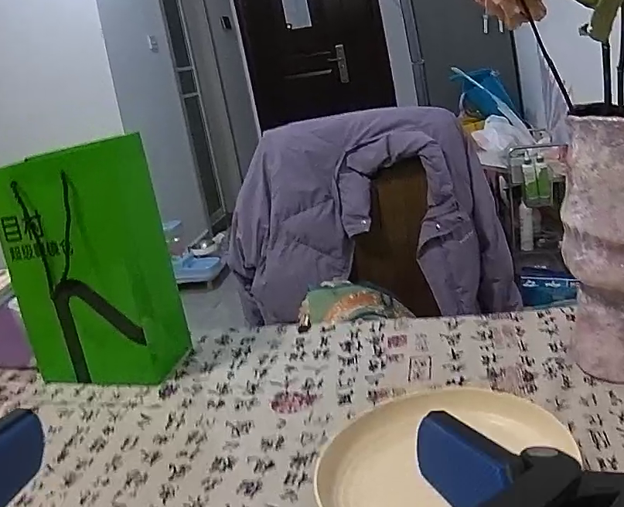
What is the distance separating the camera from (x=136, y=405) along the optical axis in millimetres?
587

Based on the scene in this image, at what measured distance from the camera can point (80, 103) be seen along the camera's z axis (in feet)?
9.21

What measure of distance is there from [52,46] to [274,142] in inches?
83.16

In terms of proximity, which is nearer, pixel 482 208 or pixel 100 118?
pixel 482 208

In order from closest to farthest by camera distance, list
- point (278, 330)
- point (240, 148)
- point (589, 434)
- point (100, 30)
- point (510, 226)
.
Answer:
point (589, 434) → point (278, 330) → point (510, 226) → point (100, 30) → point (240, 148)

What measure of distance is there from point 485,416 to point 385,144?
815mm

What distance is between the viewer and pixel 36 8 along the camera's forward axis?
2.65m

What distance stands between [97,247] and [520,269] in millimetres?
1698

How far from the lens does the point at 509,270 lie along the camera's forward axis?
1252 mm

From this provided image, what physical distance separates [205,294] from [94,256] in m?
2.39

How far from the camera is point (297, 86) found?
4869 millimetres

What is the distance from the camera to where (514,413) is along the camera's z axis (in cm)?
45.6

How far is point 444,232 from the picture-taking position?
1.17 metres

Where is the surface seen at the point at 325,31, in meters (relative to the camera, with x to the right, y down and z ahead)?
(0.158, -1.893, 4.673)

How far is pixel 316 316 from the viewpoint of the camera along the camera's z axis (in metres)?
1.06

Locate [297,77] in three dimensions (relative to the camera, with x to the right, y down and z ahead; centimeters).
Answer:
(-10.1, -152.4, 484.6)

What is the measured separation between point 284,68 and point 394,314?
4144 millimetres

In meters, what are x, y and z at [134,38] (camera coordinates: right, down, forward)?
(-0.987, -1.252, 3.037)

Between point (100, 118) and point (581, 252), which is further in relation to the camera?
point (100, 118)

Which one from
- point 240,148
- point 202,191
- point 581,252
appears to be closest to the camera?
point 581,252

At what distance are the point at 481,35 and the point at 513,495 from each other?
10.237 feet

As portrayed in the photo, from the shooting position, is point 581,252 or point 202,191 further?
point 202,191

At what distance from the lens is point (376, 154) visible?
1210mm
